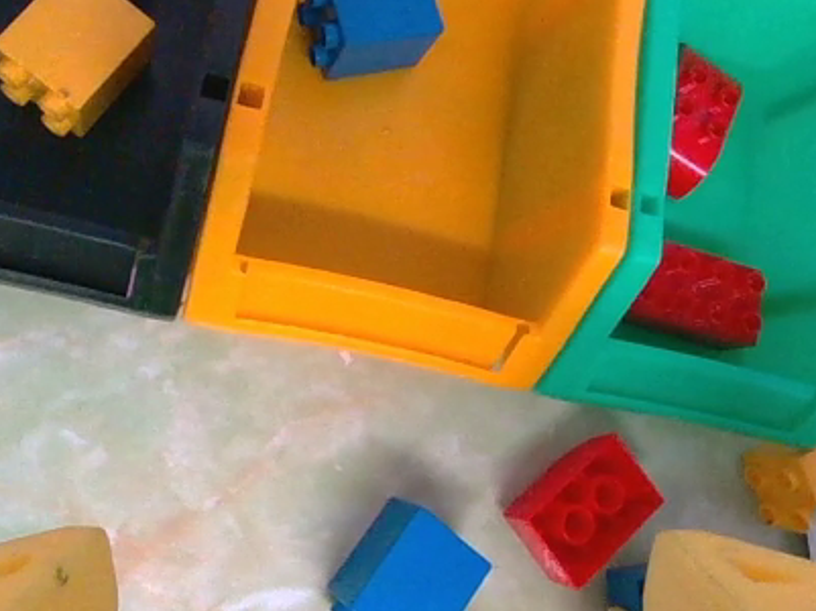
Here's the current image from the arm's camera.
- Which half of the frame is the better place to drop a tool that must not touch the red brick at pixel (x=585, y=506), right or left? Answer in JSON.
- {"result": "left"}
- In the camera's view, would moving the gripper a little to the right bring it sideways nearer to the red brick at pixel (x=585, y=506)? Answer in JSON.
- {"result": "yes"}
